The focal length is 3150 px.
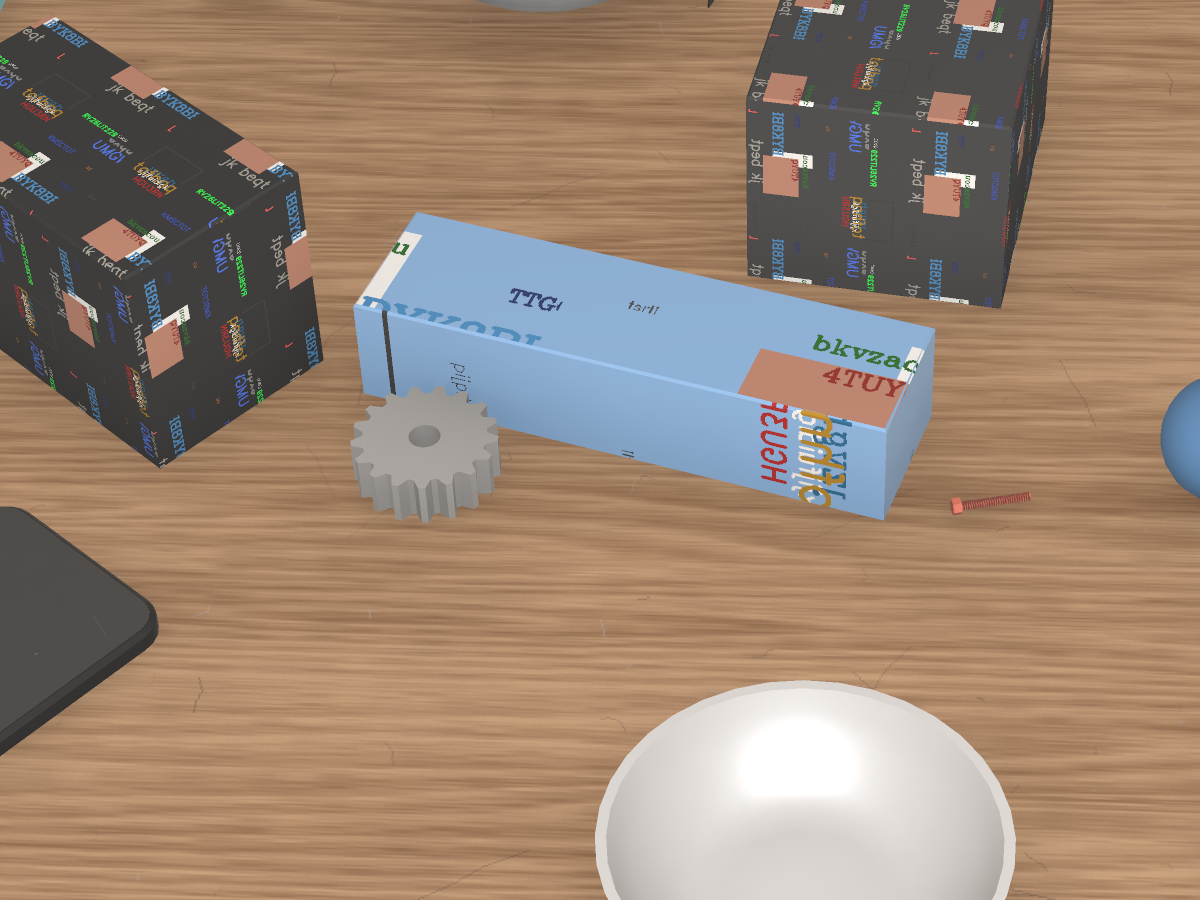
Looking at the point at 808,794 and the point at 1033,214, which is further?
the point at 1033,214

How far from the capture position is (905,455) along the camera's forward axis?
965 millimetres

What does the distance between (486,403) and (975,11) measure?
20.4cm

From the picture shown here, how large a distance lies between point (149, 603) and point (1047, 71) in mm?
365

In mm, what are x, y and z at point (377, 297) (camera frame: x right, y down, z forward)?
(-69, -48, 983)

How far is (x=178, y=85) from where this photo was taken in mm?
1129

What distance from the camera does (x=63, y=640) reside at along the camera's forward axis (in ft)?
3.03

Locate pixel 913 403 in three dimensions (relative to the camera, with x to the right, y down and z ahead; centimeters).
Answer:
(9.5, -1.4, 95.8)

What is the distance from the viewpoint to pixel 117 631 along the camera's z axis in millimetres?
926

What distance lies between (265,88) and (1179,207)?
1.068 ft

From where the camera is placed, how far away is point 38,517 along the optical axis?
3.192ft

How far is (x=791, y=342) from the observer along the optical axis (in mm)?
960

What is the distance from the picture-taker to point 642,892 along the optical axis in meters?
0.84

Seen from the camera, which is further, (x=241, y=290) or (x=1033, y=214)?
(x=1033, y=214)

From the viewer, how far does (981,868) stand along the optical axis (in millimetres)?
836

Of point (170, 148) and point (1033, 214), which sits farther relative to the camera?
point (1033, 214)

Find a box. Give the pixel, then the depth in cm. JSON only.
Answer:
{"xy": [895, 144], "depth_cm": 98.8}

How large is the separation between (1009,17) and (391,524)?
0.26m
